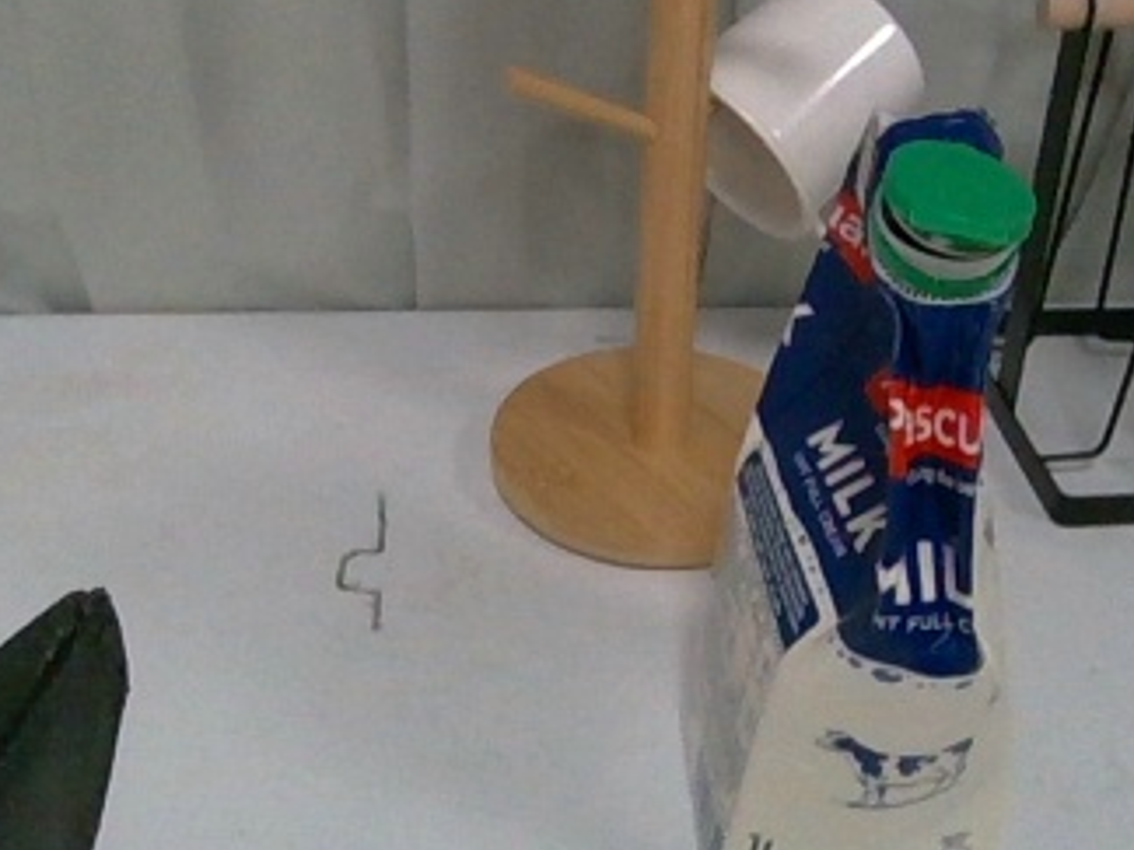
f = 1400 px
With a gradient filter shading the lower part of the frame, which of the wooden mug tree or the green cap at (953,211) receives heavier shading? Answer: the wooden mug tree
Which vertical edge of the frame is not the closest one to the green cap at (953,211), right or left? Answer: left
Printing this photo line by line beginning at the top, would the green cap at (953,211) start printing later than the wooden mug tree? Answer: no
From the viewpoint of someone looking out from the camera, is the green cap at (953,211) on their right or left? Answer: right
